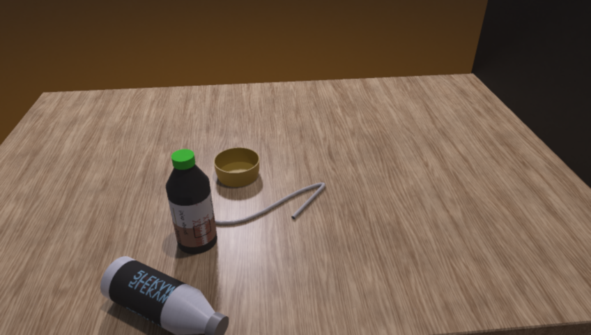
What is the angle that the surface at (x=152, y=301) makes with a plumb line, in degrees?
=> approx. 48°
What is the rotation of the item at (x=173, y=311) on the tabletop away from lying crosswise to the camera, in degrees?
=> approx. 28°
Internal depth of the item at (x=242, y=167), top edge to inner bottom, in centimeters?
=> approx. 3 centimeters
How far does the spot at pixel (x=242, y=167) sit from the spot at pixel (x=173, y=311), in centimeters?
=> approx. 36 centimeters
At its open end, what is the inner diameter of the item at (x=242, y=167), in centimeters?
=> approx. 8 centimeters
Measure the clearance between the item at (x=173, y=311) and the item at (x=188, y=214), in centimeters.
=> approx. 7 centimeters
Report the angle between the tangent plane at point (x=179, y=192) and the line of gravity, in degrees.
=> approx. 29°
